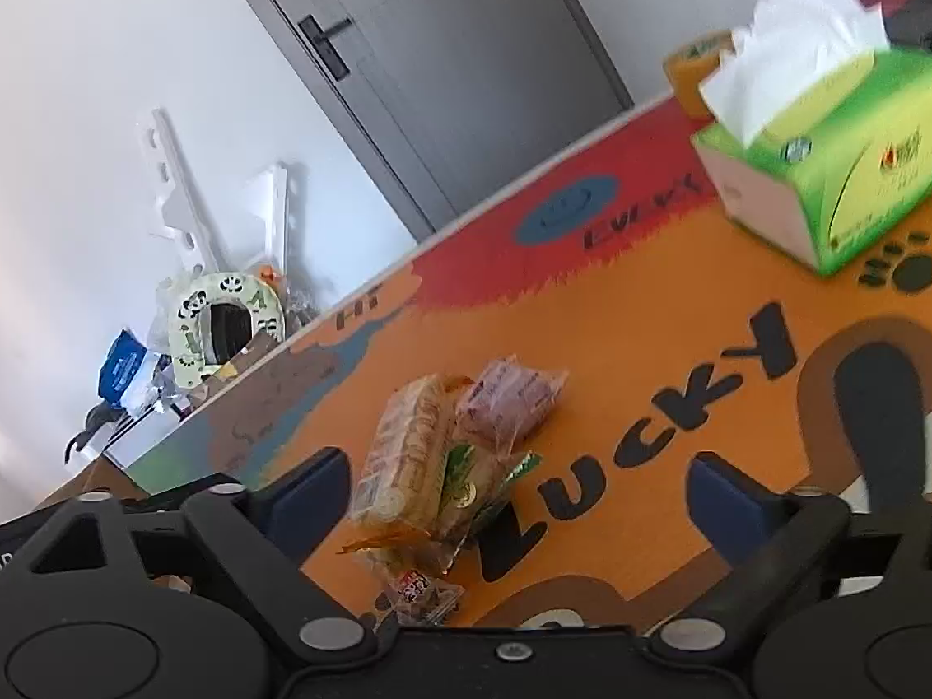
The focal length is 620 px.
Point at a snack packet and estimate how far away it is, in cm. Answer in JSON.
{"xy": [507, 400], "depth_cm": 28.7}
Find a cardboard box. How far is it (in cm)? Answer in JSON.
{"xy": [846, 162], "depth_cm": 23.6}
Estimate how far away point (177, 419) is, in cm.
191.0
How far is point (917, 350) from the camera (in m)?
0.205
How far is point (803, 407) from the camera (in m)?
0.220
